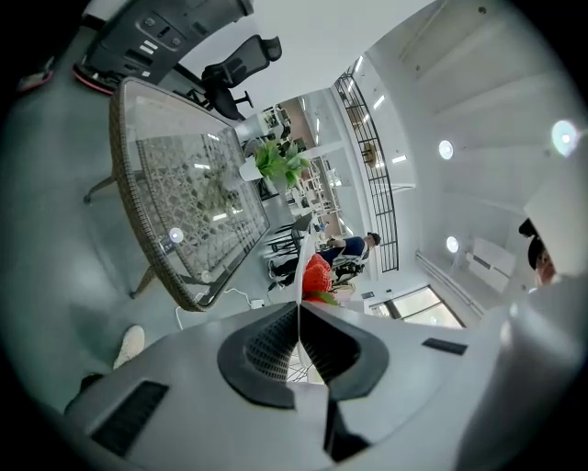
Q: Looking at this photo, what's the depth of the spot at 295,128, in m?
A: Roughly 5.62 m from the viewpoint.
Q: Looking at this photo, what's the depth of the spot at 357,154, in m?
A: Roughly 3.94 m from the viewpoint.
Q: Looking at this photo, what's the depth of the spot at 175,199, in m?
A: Roughly 0.27 m from the viewpoint.
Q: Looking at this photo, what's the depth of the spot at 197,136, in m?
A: Roughly 0.36 m from the viewpoint.
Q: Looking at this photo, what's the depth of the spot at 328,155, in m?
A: Roughly 4.87 m from the viewpoint.
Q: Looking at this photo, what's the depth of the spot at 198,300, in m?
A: Roughly 0.25 m from the viewpoint.
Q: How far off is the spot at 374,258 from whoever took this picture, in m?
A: 4.99 m, roughly.
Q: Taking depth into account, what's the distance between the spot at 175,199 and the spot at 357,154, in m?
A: Roughly 5.04 m.
